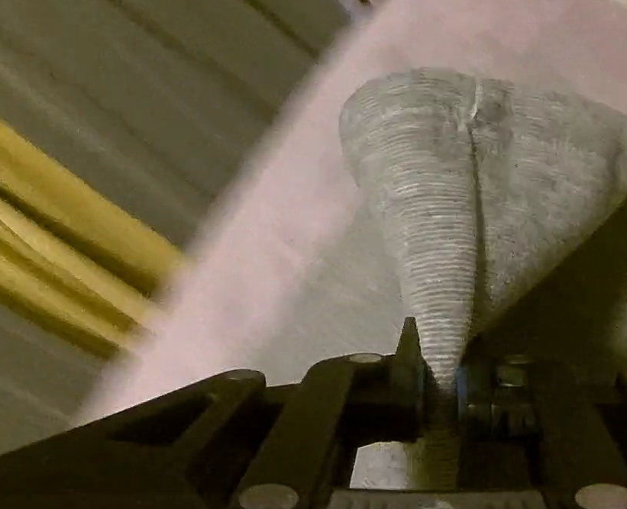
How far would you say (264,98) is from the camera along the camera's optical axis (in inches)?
53.50

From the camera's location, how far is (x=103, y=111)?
3.941ft

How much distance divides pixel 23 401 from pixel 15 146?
61.7cm

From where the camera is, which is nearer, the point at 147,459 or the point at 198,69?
the point at 147,459

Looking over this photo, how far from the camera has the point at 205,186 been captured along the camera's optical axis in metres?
1.367

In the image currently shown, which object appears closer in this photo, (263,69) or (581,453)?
(581,453)

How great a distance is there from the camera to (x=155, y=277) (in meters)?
1.376

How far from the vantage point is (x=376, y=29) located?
55.6 cm

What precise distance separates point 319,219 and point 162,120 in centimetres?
94.5

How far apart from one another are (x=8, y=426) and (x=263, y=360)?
1.219 m

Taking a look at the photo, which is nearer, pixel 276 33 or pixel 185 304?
pixel 185 304

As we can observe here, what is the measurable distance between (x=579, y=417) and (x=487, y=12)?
1.342 ft

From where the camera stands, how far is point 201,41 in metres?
1.246

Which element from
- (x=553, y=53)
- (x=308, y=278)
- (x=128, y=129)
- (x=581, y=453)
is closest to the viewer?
(x=581, y=453)

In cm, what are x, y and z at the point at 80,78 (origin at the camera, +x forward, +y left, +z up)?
(115.5, 53.6, 37.2)

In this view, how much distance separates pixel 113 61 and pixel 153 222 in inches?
15.20

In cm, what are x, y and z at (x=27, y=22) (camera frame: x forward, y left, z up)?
(105.8, 65.0, 47.3)

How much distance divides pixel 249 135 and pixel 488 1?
1008 millimetres

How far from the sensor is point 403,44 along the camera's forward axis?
48.7cm

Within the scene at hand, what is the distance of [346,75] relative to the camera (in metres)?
0.549

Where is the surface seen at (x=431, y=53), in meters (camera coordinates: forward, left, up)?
(0.438, -0.094, 0.165)

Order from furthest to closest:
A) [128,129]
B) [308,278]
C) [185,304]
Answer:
[128,129] > [185,304] > [308,278]

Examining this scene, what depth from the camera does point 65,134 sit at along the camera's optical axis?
1176mm
